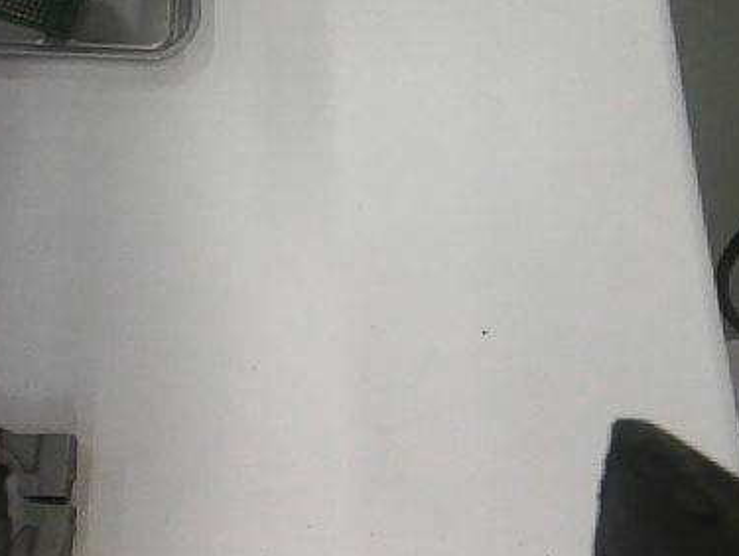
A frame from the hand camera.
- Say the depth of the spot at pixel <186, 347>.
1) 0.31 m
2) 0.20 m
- 1
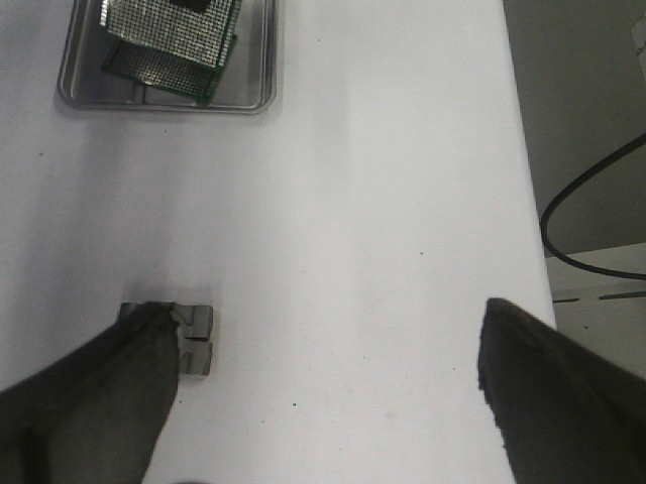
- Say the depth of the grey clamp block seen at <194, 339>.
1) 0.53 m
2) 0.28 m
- 2
